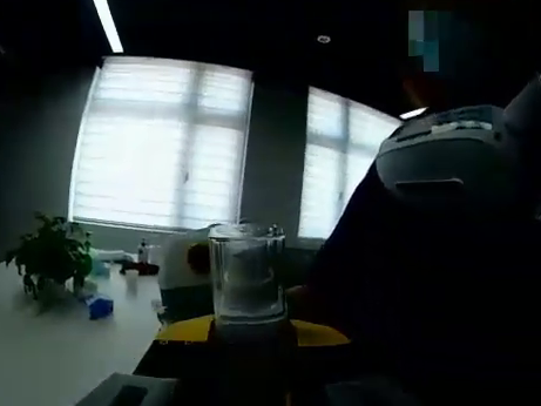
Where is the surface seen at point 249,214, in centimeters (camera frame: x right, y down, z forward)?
(-21.3, 11.2, 250.4)

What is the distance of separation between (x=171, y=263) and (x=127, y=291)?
1065 mm

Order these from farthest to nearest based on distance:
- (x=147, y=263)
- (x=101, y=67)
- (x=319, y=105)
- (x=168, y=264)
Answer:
(x=319, y=105) → (x=101, y=67) → (x=147, y=263) → (x=168, y=264)

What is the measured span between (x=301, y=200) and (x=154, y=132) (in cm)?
170.4

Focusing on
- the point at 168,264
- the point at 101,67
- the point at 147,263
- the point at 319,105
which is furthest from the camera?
the point at 319,105

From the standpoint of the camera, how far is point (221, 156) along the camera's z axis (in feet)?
8.032

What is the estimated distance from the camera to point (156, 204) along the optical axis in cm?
223.7

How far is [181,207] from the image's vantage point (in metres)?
2.322

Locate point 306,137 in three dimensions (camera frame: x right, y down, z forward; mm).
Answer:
(418, -737, 2737)

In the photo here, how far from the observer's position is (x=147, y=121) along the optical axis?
217.3cm

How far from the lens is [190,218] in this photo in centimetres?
235.5

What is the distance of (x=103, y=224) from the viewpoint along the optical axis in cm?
202.0

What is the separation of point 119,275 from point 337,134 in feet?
8.857

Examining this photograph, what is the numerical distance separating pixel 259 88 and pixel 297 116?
0.527 meters

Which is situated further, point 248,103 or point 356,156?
point 356,156

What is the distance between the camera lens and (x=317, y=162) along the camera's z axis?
279.4 centimetres

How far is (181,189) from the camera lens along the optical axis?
2.316 meters

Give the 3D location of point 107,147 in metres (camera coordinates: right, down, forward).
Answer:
(-1.605, -0.568, 2.037)

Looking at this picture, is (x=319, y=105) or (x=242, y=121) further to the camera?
(x=319, y=105)

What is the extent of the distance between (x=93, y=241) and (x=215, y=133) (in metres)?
1.667

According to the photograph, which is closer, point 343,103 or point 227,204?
point 227,204

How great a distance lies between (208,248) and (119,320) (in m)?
0.810

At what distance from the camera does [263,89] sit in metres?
2.543
